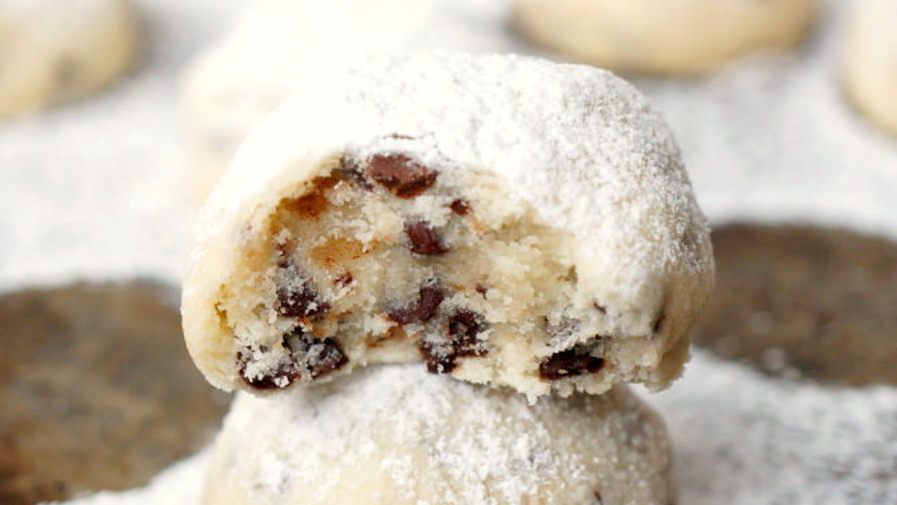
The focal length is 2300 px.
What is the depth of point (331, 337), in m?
0.183
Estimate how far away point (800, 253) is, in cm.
25.5
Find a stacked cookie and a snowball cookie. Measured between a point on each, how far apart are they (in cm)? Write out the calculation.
Stacked cookie: at (448, 383), depth ≈ 18.7 cm
Snowball cookie: at (452, 233), depth ≈ 17.6 cm
Gap across the image ≈ 1.2 cm
Depth gap = 18.7 - 17.6 = 1.1 cm
Total distance = √(gap across the image² + depth gap²) = √(1.2² + 1.1²) = 1.6 cm
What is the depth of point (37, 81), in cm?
27.8
